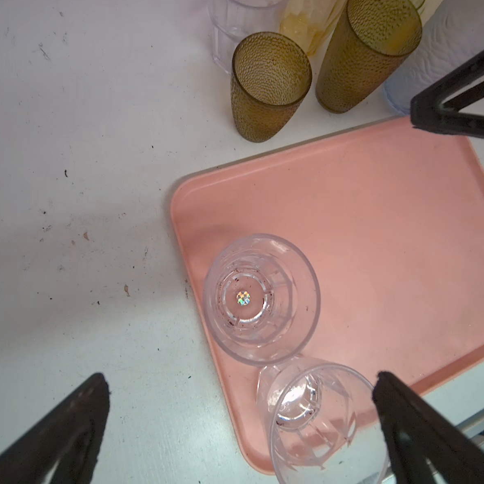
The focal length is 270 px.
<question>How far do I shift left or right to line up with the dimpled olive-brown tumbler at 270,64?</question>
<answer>Right by 2.8cm.</answer>
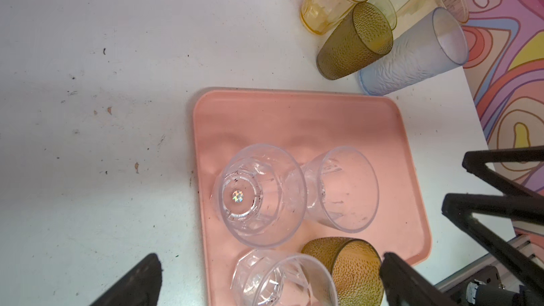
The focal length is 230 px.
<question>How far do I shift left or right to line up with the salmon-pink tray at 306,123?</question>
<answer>Right by 5.5cm.</answer>
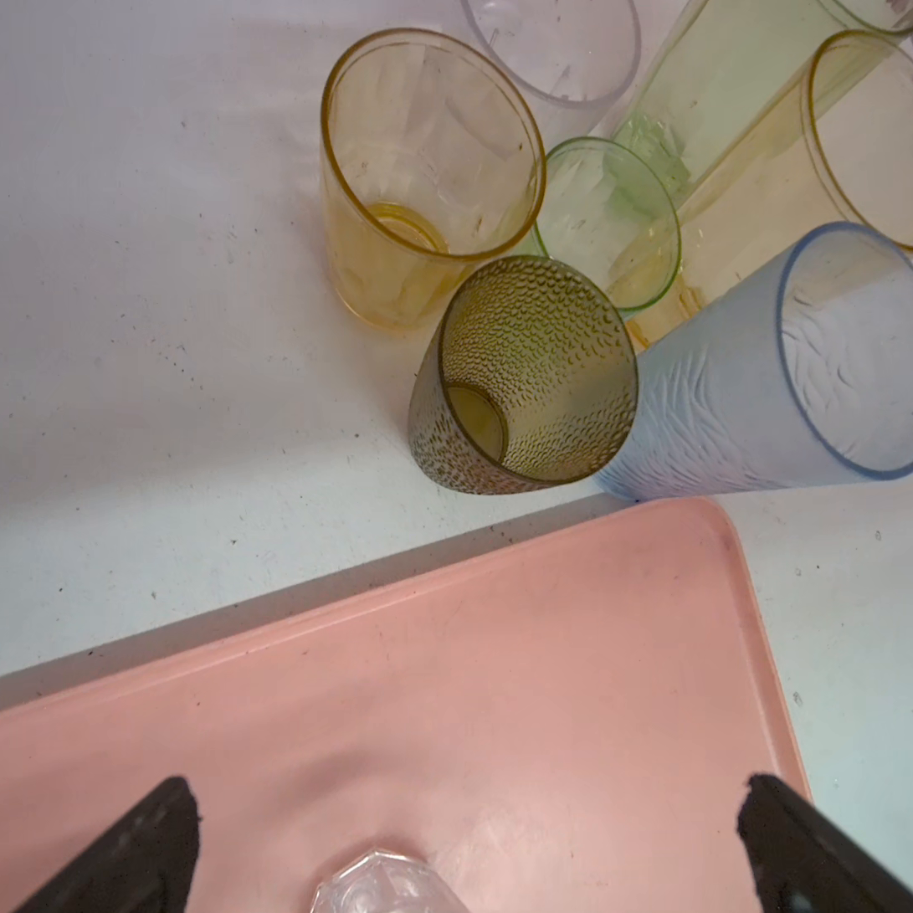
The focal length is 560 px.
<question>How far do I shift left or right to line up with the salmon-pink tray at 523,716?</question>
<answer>Right by 2.7cm.</answer>
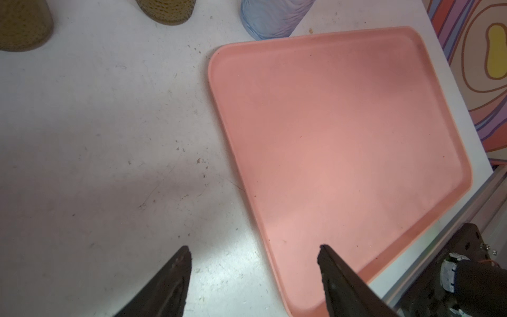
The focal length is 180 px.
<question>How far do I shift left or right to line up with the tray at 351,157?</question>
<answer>Right by 12.1cm.</answer>
